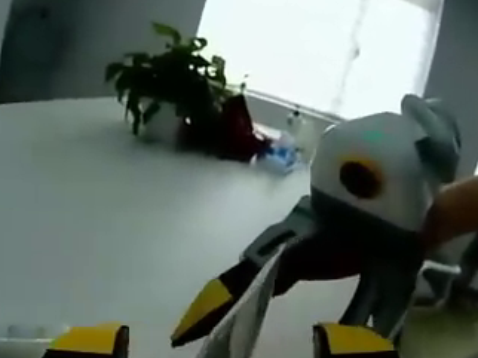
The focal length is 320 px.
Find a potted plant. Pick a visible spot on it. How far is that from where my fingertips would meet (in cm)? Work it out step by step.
Where the fingertips would meet: at (215, 304), depth ≈ 12.4 cm
Potted plant: at (171, 91), depth ≈ 85.1 cm
Ahead = object depth − fingertip depth = 85.1 − 12.4 = 72.7 cm
Right of the fingertips ≈ -13.9 cm
Down from the fingertips ≈ -30.9 cm
Distance = √(ahead² + right² + down²) = √(72.7² + (-13.9)² + (-30.9)²) = 80.2 cm
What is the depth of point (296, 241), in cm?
19.0
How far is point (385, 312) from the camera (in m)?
0.150
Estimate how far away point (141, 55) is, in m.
0.828
